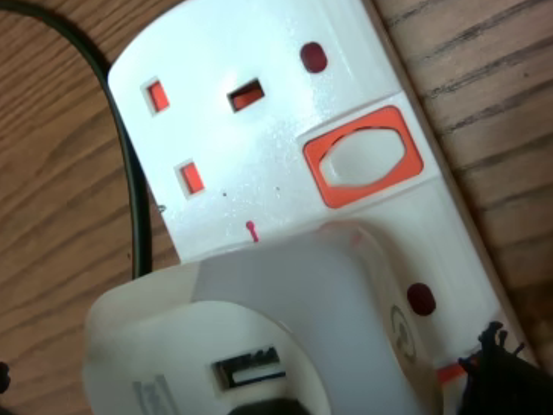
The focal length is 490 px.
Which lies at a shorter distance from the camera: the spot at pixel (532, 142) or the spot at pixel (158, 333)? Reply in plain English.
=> The closer one is the spot at pixel (158, 333).
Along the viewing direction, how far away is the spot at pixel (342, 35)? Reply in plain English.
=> Close to 104 millimeters.
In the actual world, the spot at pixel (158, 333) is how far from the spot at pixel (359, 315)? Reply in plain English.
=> Close to 36 millimeters.
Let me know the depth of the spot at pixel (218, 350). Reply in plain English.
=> Close to 85 millimeters.
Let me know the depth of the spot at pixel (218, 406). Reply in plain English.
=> The spot at pixel (218, 406) sits about 86 millimeters away.
